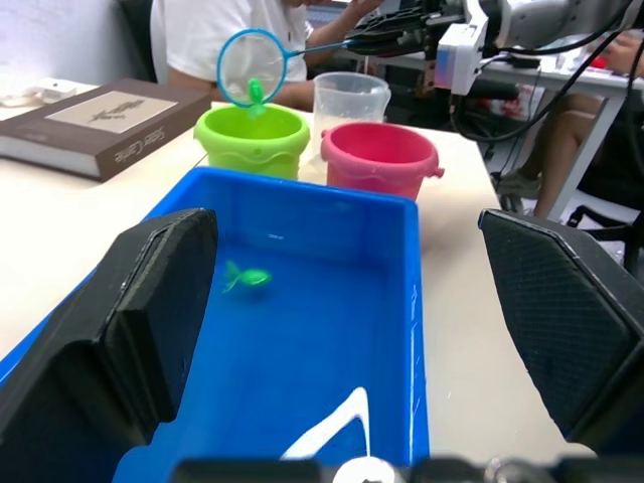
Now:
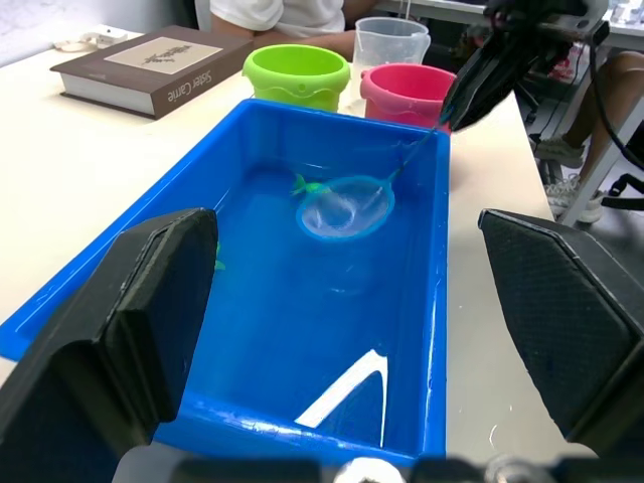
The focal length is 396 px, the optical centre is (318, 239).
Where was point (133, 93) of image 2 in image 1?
[76, 155]
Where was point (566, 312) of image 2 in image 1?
on the gripper
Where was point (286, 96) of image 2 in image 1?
[241, 161]
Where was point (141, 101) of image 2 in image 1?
[85, 163]
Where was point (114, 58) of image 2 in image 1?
[57, 116]
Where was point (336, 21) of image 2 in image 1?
[298, 70]
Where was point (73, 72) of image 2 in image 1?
[10, 134]
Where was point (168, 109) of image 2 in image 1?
[116, 170]
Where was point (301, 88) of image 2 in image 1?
[257, 152]
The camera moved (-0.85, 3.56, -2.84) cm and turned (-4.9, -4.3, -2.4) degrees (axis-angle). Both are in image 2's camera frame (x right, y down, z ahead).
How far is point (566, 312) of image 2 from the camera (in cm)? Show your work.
In image 1: it moves with the camera, so can't triangulate
Depth by eye ≈ 6.6 cm
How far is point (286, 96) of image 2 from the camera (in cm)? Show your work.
In image 1: (241, 161)
Lens distortion: small
With the camera's turn undone = (241, 161) rotated by (4.9, 4.3, 2.4) degrees = (274, 124)
Parallax in y = 124 - 96 = 28 px
Pixels from centre = 124 - 239 = -115 px
Depth = (focal length · move down - pixels from centre · move ahead) / parallax = (396 · 3.56 - (-115) · (-2.84)) / 28 = (1409.76 - 326.6) / 28 = 1083.16 / 28 = 38.7 cm
